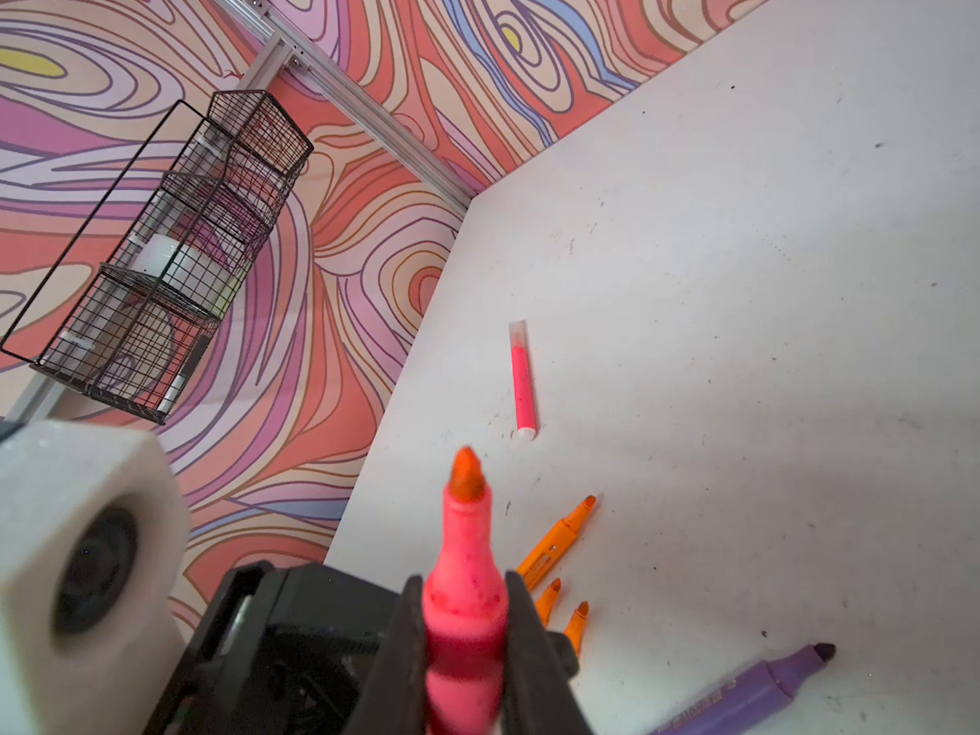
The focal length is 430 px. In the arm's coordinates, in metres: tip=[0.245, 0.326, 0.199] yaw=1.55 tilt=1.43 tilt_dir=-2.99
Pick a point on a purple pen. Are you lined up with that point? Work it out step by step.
Purple pen: at (752, 697)
Spot straight below the gripper: (810, 733)
Offset right in the image ≈ -0.011 m
Offset up in the image ≈ 0.012 m
Image right, in the arm's axes = (cos(yaw), sin(yaw)) = (cos(1.55), sin(1.55)) = (0.021, 1.000)
Image up, in the arm's axes = (-sin(yaw), cos(yaw)) = (-1.000, 0.021)
Move = offset right * image right + offset up * image up = -0.011 * (0.021, 1.000) + 0.012 * (-1.000, 0.021) = (-0.012, -0.011) m
Target = tip + move = (0.245, 0.326) + (-0.012, -0.011) = (0.233, 0.315) m
Length of the move = sqrt((-0.012)^2 + (-0.011)^2) = 0.016 m
Lined up (within 0.02 m)? 0.016 < 0.02, so yes
